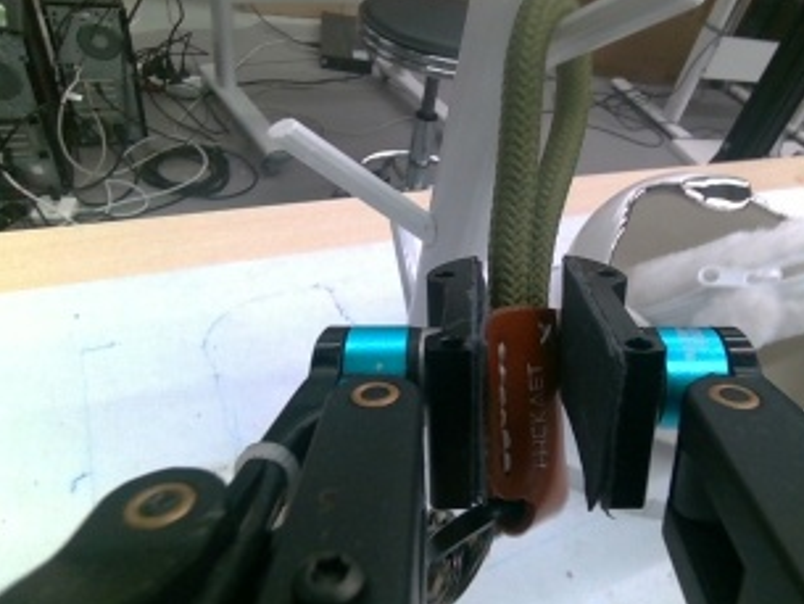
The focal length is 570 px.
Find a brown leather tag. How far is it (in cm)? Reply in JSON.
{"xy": [523, 404], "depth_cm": 9.8}
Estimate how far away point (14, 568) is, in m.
0.195
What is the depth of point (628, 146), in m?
2.135
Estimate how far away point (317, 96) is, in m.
1.757
